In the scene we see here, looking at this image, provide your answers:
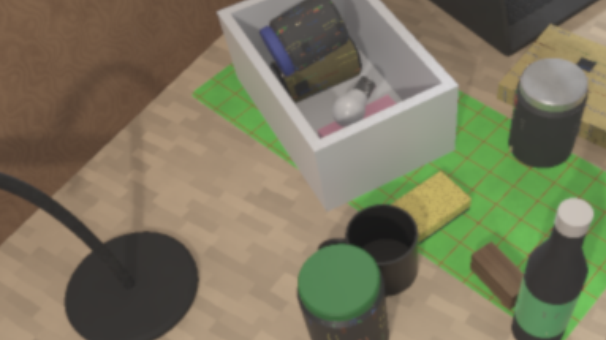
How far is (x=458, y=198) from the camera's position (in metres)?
0.834

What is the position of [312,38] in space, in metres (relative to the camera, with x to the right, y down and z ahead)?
(0.016, -0.168, 0.903)

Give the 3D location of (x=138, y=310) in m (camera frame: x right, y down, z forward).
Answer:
(-0.193, 0.169, 0.808)

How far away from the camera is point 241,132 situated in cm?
99.6

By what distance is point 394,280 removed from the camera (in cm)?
76.0

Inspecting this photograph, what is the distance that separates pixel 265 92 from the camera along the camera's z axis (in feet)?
2.998

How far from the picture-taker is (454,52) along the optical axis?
1.039m

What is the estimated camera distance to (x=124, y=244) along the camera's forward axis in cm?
87.5

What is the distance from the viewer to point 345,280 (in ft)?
2.137

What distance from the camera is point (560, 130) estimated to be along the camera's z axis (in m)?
0.811

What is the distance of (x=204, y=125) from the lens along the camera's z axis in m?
1.014

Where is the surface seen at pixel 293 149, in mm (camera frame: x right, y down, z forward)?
(-10, -26, 905)
